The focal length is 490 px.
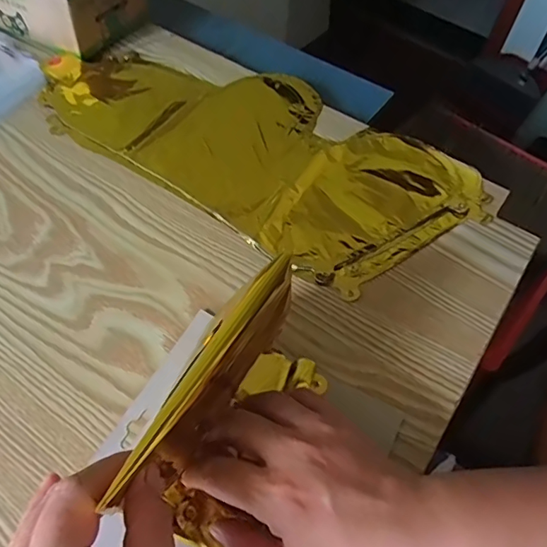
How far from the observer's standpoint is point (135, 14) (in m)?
0.590

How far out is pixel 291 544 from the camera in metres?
0.241

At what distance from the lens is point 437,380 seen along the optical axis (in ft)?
1.163

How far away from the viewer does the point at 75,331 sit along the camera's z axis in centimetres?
36.2

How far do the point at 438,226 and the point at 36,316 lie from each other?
1.115 feet

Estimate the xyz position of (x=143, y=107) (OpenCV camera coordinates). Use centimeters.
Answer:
(-13.5, -17.2, 51.3)

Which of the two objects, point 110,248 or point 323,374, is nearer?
point 323,374

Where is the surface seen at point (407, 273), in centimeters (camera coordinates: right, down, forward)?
(11.1, 0.0, 41.0)

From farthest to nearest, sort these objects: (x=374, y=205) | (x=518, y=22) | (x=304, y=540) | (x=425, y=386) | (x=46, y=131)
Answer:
(x=518, y=22) → (x=46, y=131) → (x=374, y=205) → (x=425, y=386) → (x=304, y=540)

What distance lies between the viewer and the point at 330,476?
0.810ft

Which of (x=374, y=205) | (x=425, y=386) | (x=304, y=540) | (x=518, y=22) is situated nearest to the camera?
(x=304, y=540)

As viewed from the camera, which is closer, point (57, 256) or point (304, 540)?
point (304, 540)

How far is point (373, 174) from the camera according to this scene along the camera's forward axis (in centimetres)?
46.6

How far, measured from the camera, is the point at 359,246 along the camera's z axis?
0.418 meters

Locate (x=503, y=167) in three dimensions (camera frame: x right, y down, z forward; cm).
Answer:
(43.7, -20.1, 93.8)

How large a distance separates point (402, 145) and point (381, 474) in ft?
1.128

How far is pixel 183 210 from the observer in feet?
1.435

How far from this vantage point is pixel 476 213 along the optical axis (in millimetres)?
452

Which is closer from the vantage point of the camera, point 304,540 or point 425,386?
point 304,540

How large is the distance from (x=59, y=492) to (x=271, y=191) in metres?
0.307

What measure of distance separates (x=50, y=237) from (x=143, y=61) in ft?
0.854

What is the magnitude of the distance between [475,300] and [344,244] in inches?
4.51

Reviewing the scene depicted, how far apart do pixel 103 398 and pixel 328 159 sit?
29.7cm
